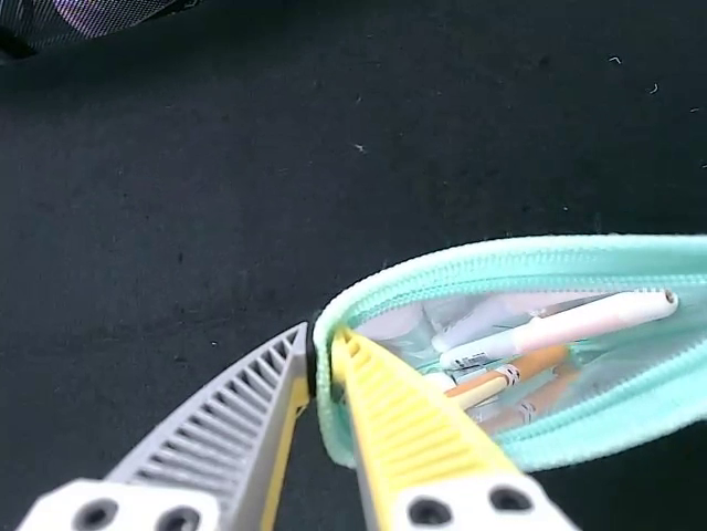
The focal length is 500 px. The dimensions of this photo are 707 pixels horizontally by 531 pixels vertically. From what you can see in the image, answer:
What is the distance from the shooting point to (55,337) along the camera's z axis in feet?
1.057

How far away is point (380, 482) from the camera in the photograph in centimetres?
8.1

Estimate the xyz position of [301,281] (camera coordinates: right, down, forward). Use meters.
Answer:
(-0.025, 0.013, 0.307)

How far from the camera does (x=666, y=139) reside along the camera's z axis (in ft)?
0.963

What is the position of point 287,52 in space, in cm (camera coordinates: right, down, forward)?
(-3.6, -13.9, 33.9)

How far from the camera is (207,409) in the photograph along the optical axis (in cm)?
9.7

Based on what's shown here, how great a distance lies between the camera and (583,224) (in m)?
0.290

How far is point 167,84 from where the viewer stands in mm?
347

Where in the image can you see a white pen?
[573,320]

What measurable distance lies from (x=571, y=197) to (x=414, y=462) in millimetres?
254

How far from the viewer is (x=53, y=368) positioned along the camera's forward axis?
318 mm

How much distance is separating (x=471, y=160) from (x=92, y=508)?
0.279 metres

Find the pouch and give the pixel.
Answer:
[619,259]

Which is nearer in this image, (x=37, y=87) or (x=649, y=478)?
(x=649, y=478)

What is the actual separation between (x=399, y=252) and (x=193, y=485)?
234 millimetres

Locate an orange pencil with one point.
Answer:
[529, 365]

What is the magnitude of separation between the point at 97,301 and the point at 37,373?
0.192ft

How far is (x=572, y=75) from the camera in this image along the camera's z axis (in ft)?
1.013
